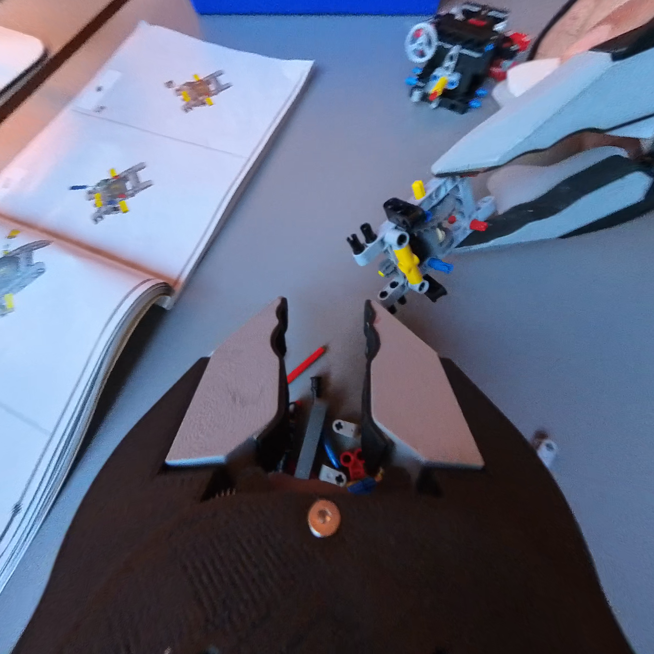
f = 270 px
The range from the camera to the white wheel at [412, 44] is 8.7 inches.
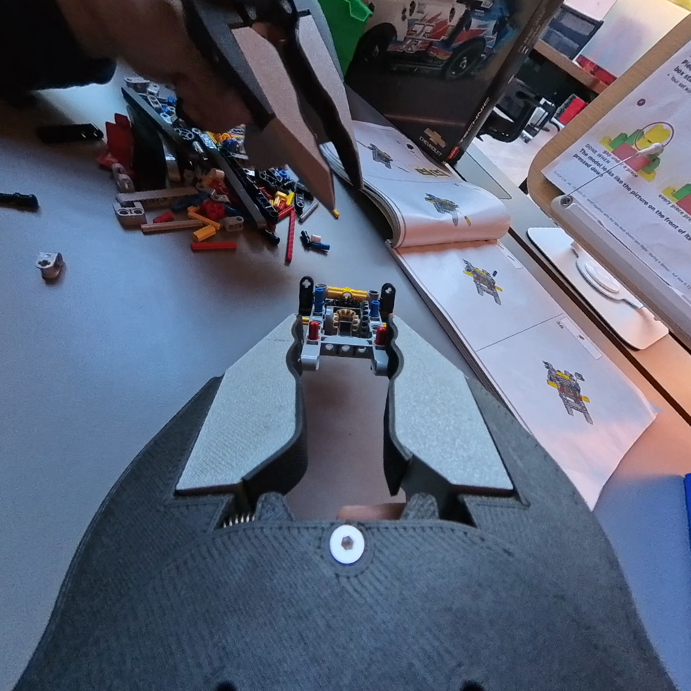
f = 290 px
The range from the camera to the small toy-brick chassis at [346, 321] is 6.3 inches.
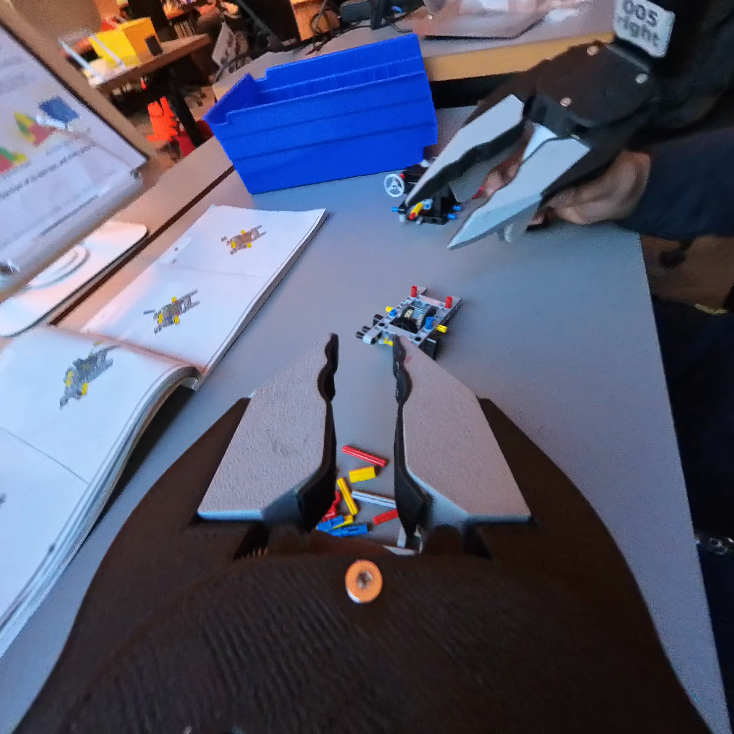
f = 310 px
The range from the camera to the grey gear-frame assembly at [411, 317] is 9.7 inches.
